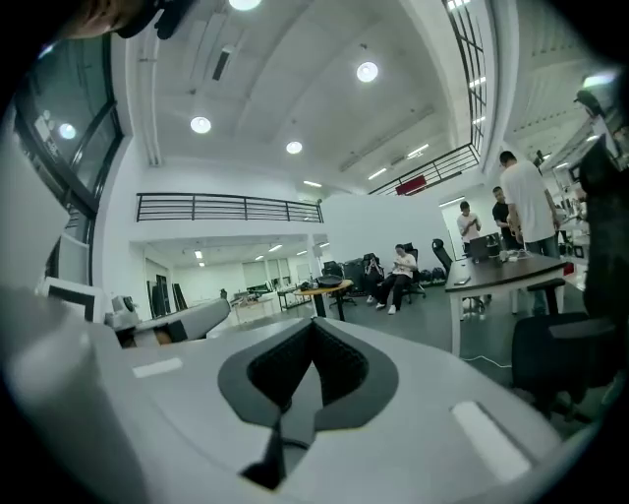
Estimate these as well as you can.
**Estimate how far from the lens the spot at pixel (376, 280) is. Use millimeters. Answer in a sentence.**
The z-distance from the camera to the spot at pixel (376, 280) is 3227 millimeters.

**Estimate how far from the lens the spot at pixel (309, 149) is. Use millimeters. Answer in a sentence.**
The z-distance from the camera to the spot at pixel (309, 149) is 5299 millimeters.

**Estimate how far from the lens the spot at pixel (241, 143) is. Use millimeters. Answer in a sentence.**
The z-distance from the camera to the spot at pixel (241, 143) is 4213 millimeters.

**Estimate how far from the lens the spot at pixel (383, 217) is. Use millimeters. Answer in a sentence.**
The z-distance from the camera to the spot at pixel (383, 217) is 3963 millimeters.

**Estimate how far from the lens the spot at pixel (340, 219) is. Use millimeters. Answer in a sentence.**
The z-distance from the camera to the spot at pixel (340, 219) is 5082 millimeters.

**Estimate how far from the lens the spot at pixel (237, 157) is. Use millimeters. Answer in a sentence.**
The z-distance from the camera to the spot at pixel (237, 157) is 4188 millimeters.

